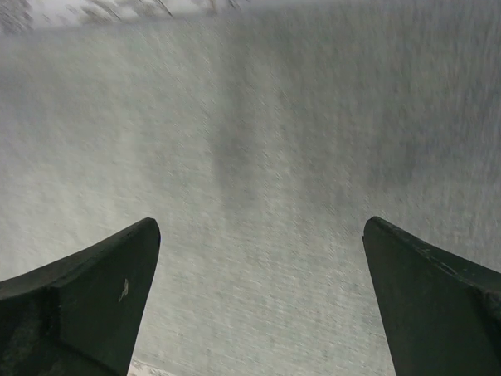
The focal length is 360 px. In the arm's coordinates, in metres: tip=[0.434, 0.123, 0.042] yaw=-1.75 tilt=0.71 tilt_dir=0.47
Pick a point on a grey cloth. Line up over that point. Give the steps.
Grey cloth: at (263, 127)
Spot straight below the gripper: (294, 196)
Offset right in the picture: about -0.017 m
Offset up in the picture: about 0.033 m
Picture right, in the arm's axes = (cos(yaw), sin(yaw)) = (cos(-1.75), sin(-1.75)) = (-0.178, -0.984)
Picture up, in the arm's axes = (-sin(yaw), cos(yaw)) = (0.984, -0.178)
Move = offset right * picture right + offset up * picture up = -0.017 * (-0.178, -0.984) + 0.033 * (0.984, -0.178) = (0.035, 0.011) m
Target = tip + move = (0.434, 0.123) + (0.035, 0.011) = (0.469, 0.134) m
Distance to move = sqrt(0.035^2 + 0.011^2) = 0.037 m
Lined up already (within 0.02 m)? 0.037 >= 0.02, so no
